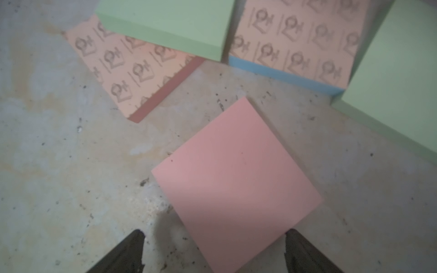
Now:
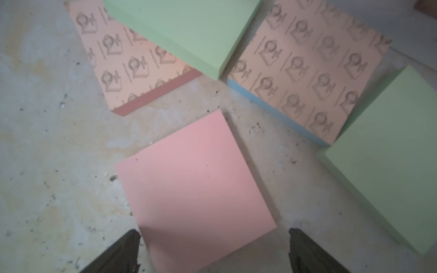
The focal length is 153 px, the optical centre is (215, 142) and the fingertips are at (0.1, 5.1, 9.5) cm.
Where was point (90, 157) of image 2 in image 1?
[117, 169]
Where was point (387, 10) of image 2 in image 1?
out of view
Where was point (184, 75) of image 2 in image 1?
[187, 66]
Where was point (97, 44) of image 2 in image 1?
[99, 61]
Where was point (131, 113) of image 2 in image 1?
[145, 117]
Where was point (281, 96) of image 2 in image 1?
[284, 57]
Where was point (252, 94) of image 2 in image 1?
[257, 64]
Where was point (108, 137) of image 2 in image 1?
[129, 145]
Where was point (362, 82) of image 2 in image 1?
[359, 21]
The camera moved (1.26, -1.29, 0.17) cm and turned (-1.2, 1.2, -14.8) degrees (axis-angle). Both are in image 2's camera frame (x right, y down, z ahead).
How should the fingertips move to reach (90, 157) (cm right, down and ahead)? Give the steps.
Match in image 1: (117, 169)
Lens distortion: small
With the camera's turn undone = (117, 169) rotated by (1.2, -1.2, 14.8) degrees = (109, 139)
Shift in x = 109 - 90 = 19 px
Pixels from centre = 109 - 215 = -106 px
Depth = (focal length · move right - pixels from centre · move ahead) / shift = (153 · 1.26 - (-106) · 0.17) / 19 = (192.78 - (-18.02)) / 19 = 210.8 / 19 = 11.1 cm
Right of the camera = (x - centre x) · depth / focal length = (90 - 215) · 11.1 / 153 = -9.1 cm
Down from the camera = (y - centre y) · depth / focal length = (157 - 142) · 11.1 / 153 = 1.1 cm
From the fingertips = (right, down, depth) - fingertips = (-9.1, 1.1, 11.1) - (0.1, 5.1, 9.5) = (-9.2, -4.0, 1.6) cm
Between the fingers? no
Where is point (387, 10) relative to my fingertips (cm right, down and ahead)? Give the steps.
Match in image 1: out of view, so can't triangulate
Depth by eye ≈ 10.7 cm
Right of the camera ≈ 12.0 cm
Down from the camera ≈ -8.6 cm
From the fingertips = (right, down, depth) - fingertips = (12.0, -8.6, 10.7) - (0.1, 5.1, 9.5) = (11.9, -13.7, 1.2) cm
Between the fingers? no
